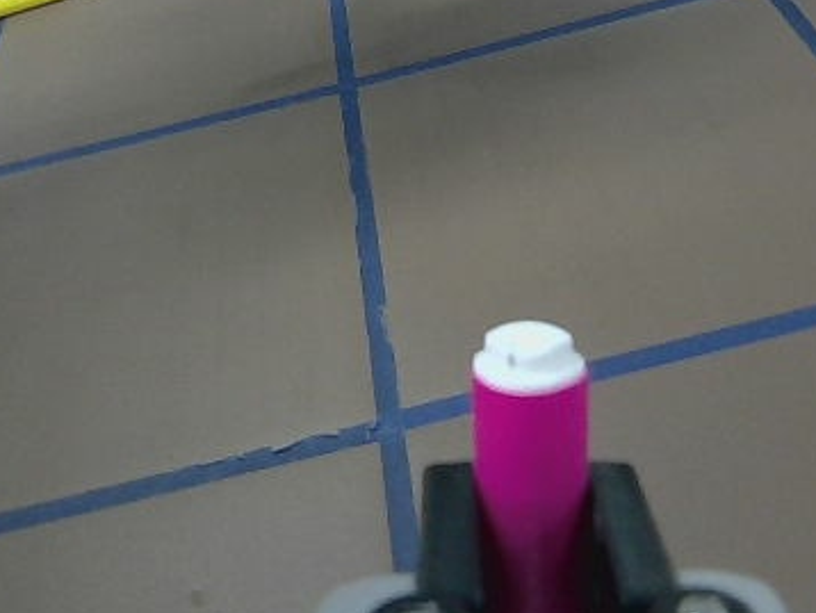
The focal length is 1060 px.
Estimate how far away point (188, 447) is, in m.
0.412
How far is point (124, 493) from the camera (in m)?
0.401
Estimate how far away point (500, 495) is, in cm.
14.2
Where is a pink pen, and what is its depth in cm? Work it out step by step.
Location: (529, 374)
Edge pixels: (482, 510), (584, 510)
Span in the image = 584 - 482 = 102 px
True span ≈ 1.4 cm
Depth = focal length × true span / span in the image = 1060 × 1.4 / 102 = 14.5 cm
